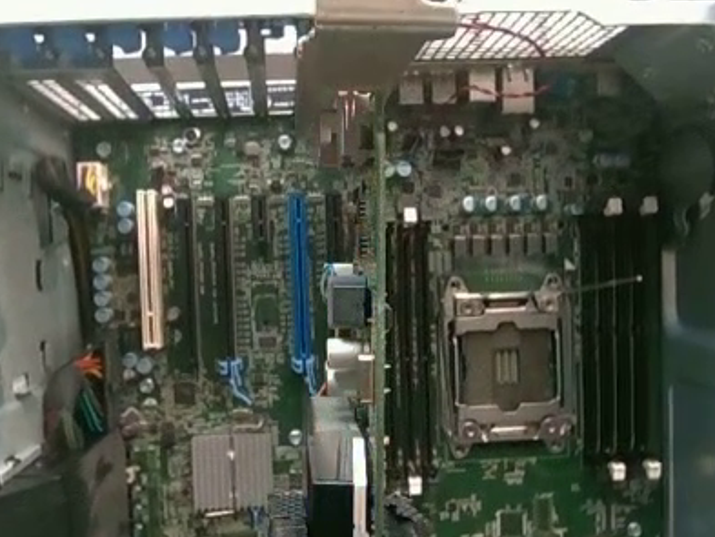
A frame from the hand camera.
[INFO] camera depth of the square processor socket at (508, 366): 41.1 cm.
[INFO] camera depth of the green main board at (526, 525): 41.5 cm.
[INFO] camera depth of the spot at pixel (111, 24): 27.1 cm.
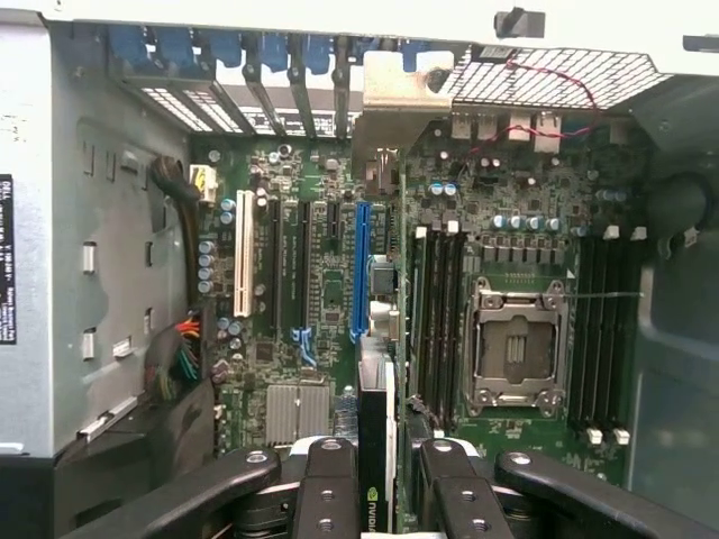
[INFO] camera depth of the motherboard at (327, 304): 31.7 cm.
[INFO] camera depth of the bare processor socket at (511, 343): 32.2 cm.
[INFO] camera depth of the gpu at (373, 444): 12.1 cm.
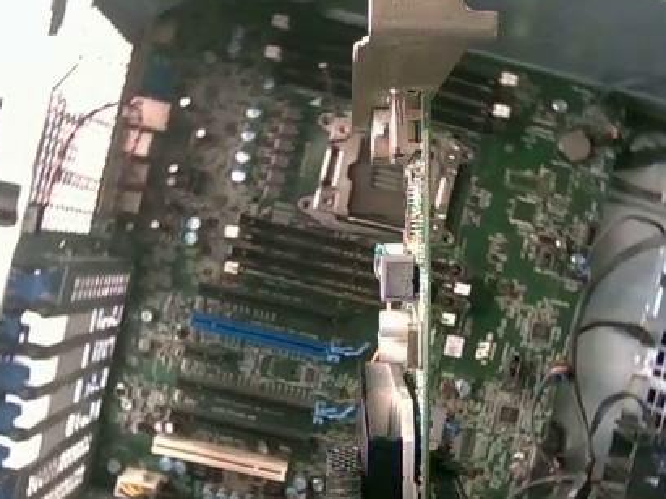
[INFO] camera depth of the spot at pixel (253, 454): 40.7 cm.
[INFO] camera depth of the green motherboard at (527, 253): 41.2 cm.
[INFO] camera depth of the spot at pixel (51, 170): 29.5 cm.
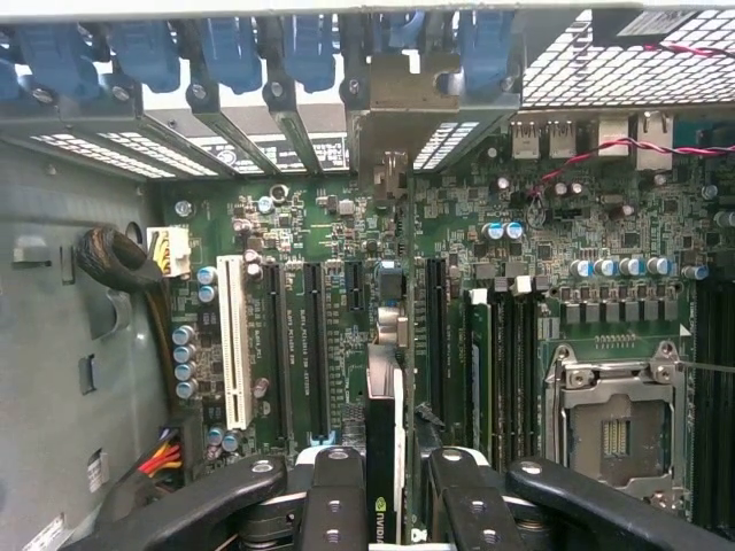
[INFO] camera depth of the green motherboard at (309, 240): 23.1 cm.
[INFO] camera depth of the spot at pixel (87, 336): 17.4 cm.
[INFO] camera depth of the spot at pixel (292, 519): 9.2 cm.
